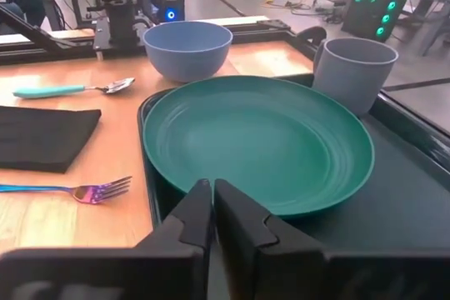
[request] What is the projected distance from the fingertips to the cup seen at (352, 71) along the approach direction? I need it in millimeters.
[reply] 247
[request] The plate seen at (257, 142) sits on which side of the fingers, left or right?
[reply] right
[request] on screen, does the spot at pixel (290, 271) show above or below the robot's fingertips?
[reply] below
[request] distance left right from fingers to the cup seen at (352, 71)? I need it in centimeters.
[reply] 18.9 to the right
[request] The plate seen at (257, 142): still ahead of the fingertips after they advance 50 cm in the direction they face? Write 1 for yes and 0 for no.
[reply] 0
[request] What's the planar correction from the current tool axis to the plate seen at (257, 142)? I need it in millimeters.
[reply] 76 to the right and 57 down
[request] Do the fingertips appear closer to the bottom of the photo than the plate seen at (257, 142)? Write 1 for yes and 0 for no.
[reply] 1
